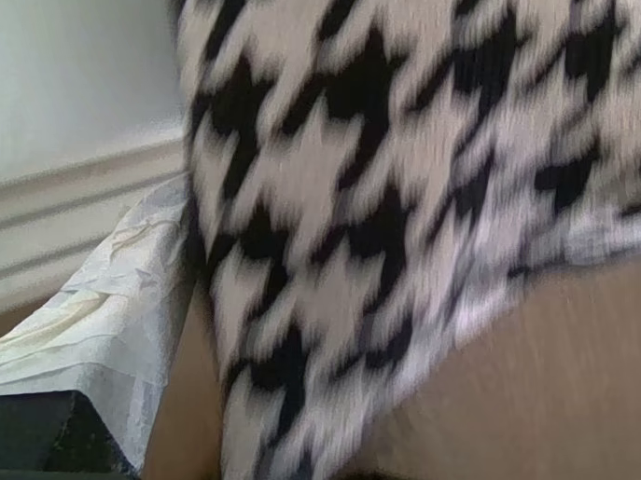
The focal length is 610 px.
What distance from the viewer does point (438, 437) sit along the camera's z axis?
0.883 m

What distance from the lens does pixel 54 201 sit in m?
0.565

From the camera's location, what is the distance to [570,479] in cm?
102.6

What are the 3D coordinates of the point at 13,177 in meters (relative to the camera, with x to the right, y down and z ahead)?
(-0.260, -0.054, 0.548)

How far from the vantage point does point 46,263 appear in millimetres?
562

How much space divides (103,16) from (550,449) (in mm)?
915

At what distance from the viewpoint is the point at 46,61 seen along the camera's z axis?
56.1cm

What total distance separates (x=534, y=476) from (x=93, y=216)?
80.1 cm

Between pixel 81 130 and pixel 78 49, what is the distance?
73 millimetres

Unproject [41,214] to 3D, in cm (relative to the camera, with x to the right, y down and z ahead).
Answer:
(-24.2, -2.2, 55.9)

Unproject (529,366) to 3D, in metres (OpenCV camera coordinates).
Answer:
(0.346, 0.210, 0.981)

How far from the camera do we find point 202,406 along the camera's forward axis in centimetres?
71.1

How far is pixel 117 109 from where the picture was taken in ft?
1.944

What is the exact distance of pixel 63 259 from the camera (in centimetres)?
56.8

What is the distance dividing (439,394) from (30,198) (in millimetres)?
601

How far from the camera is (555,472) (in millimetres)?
1006
